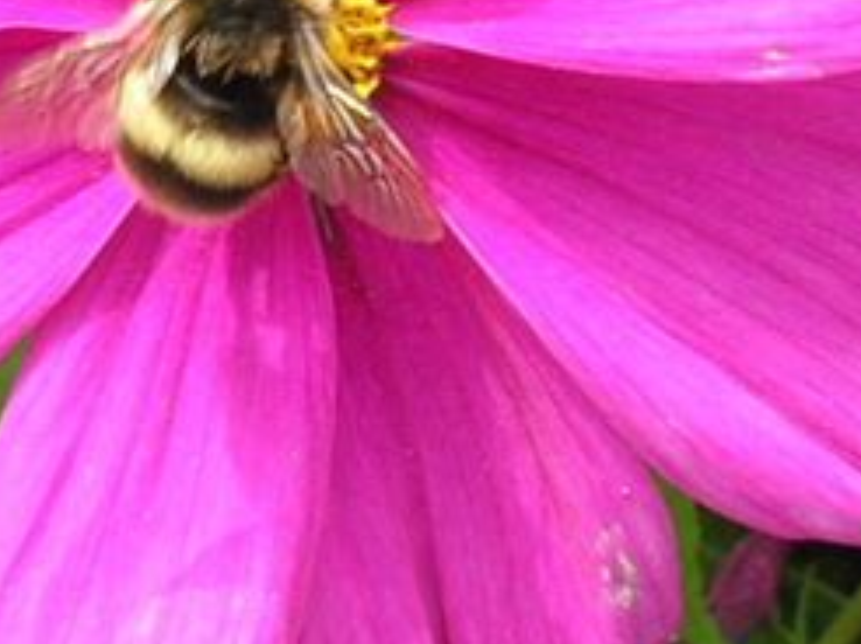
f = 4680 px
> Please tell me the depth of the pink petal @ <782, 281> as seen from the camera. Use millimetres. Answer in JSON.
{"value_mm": 228}
